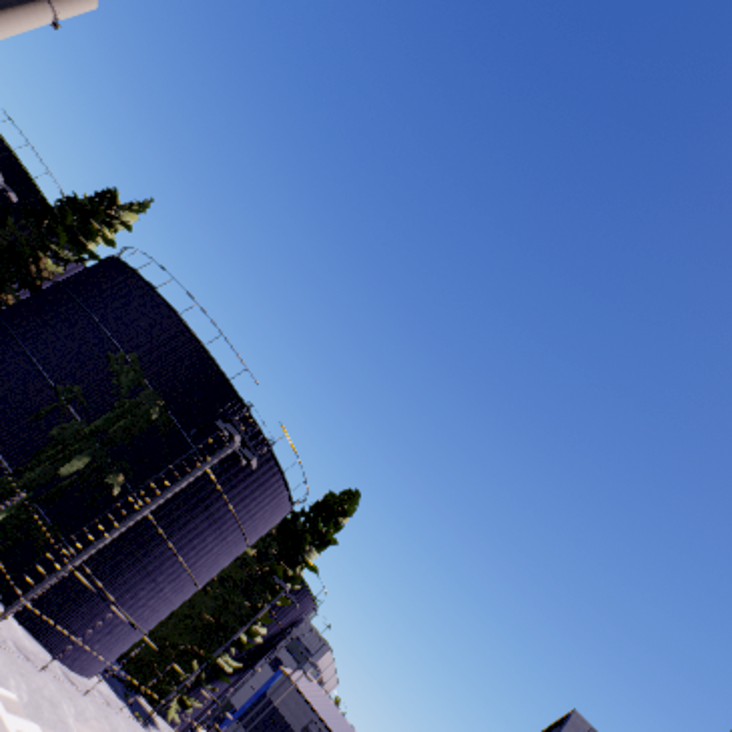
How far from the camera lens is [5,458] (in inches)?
1155

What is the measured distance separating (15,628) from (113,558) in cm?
417

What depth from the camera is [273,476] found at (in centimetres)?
3517

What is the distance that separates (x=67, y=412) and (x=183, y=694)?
66.8 feet

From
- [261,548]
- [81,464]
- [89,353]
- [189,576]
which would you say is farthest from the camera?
[261,548]

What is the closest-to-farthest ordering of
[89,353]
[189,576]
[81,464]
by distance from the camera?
[81,464], [89,353], [189,576]

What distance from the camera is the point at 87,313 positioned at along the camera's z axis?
32.9 m

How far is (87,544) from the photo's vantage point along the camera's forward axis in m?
30.3

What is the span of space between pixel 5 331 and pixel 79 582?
1219 cm

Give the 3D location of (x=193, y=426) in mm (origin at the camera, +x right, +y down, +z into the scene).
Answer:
(-7918, 2573, 32030)

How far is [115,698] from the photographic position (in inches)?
1476

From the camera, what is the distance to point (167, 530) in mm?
32257

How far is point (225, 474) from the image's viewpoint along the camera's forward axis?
33205 millimetres

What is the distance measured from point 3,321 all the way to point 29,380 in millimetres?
4696

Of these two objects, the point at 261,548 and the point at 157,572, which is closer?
the point at 157,572

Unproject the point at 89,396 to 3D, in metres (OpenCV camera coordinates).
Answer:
(-12.17, 1.07, 30.81)

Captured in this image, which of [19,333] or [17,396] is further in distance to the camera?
[19,333]

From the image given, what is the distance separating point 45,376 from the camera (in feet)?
101

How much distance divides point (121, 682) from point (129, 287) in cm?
2454

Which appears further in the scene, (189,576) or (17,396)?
(189,576)

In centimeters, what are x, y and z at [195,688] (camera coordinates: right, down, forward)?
(-1129, 2179, 4857)

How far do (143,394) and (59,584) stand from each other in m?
8.45

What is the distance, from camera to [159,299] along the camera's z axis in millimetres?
33277
